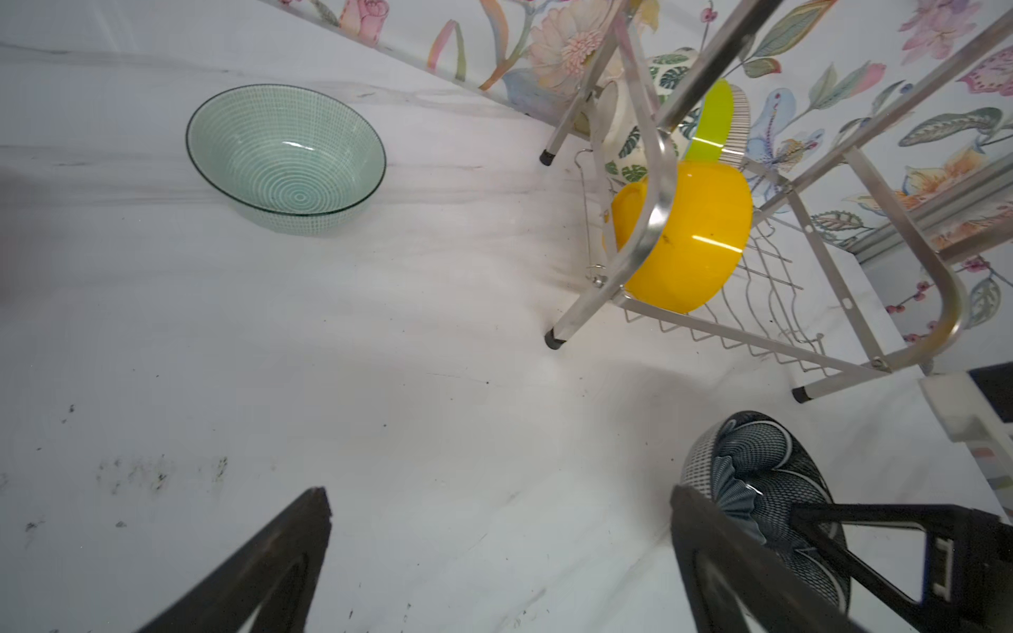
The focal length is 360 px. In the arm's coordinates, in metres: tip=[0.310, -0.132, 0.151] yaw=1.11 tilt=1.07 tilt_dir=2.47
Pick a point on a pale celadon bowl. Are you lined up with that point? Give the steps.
Pale celadon bowl: pixel (285, 159)
Going straight down, the gripper lands at: (411, 533)
Error right in the picture ≈ -0.126 m
Error up in the picture ≈ 0.229 m
Picture right, in the arm's axes = (cos(yaw), sin(yaw)) = (cos(1.11), sin(1.11)) = (0.445, 0.896)
Picture up, in the arm's axes = (-sin(yaw), cos(yaw)) = (-0.896, 0.445)
Move = error right * picture right + error up * picture up = -0.126 * (0.445, 0.896) + 0.229 * (-0.896, 0.445) = (-0.261, -0.011) m
Goal = tip + move = (0.310, -0.132) + (-0.261, -0.011) = (0.049, -0.143) m
Length of the move = sqrt((-0.261)^2 + (-0.011)^2) = 0.261 m
Lined up (within 0.02 m)? 0.261 >= 0.02, so no
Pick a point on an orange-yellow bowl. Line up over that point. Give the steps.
Orange-yellow bowl: pixel (697, 241)
Going straight down, the gripper lands at: (411, 533)
Error right in the picture ≈ 0.143 m
Error up in the picture ≈ 0.147 m
Picture right, in the arm's axes = (cos(yaw), sin(yaw)) = (cos(1.11), sin(1.11)) = (0.445, 0.896)
Picture up, in the arm's axes = (-sin(yaw), cos(yaw)) = (-0.896, 0.445)
Move = error right * picture right + error up * picture up = 0.143 * (0.445, 0.896) + 0.147 * (-0.896, 0.445) = (-0.068, 0.194) m
Goal = tip + move = (0.310, -0.132) + (-0.068, 0.194) = (0.242, 0.062) m
Length of the move = sqrt((-0.068)^2 + 0.194^2) = 0.206 m
Already lined up (within 0.02 m)? 0.206 >= 0.02, so no
